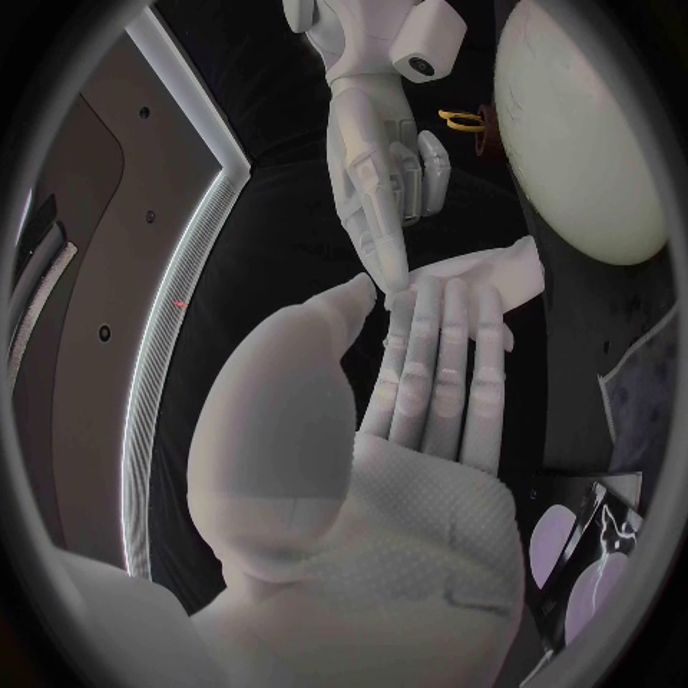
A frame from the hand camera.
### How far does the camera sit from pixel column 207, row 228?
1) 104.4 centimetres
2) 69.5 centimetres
1

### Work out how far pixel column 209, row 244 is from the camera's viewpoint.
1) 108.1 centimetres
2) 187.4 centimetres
1

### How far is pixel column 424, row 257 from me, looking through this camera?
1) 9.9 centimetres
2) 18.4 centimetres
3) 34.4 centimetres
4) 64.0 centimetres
4

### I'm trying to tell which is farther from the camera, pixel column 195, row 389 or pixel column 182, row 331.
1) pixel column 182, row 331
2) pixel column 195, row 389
1

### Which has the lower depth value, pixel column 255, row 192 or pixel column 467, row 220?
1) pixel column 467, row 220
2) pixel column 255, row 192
1

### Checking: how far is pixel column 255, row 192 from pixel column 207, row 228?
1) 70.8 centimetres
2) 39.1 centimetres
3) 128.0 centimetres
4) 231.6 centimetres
2

